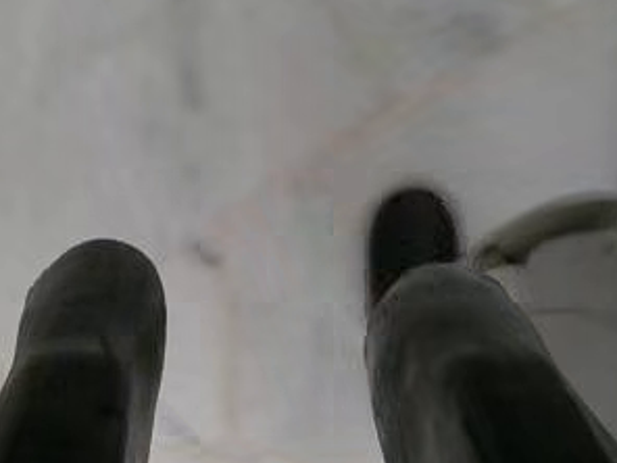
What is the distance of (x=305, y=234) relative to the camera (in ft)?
2.16

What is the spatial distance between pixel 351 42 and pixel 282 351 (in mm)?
242

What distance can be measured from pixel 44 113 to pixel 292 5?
0.21m

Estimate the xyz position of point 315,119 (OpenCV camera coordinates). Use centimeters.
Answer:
(0.3, -8.4, 65.0)

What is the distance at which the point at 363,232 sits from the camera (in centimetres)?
65.7

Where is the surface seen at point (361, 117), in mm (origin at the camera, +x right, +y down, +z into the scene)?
(38, -85, 648)

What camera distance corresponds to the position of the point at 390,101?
2.122ft

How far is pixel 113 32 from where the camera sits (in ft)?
2.13

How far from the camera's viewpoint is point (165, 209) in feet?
2.16

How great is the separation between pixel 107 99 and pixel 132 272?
22.87 inches

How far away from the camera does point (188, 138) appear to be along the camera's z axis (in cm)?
65.4

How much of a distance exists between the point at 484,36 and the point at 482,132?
69 millimetres

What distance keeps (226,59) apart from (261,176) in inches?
3.66

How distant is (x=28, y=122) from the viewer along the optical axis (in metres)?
0.66

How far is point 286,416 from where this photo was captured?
671 mm

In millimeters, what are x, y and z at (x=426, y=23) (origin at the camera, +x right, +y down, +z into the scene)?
(84, -152, 641)

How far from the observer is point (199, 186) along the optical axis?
65.7 centimetres

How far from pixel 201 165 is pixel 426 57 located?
7.34 inches
